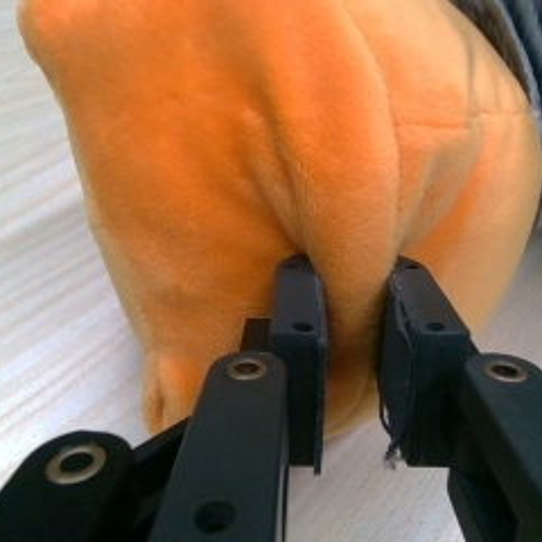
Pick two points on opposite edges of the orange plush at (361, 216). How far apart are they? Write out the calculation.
Real size ≈ 10.2 cm
Edges: (91, 216), (534, 216)
Size in the image = 534 - 91 = 443 px
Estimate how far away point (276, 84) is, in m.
0.08
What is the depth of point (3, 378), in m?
0.15
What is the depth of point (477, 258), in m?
0.12
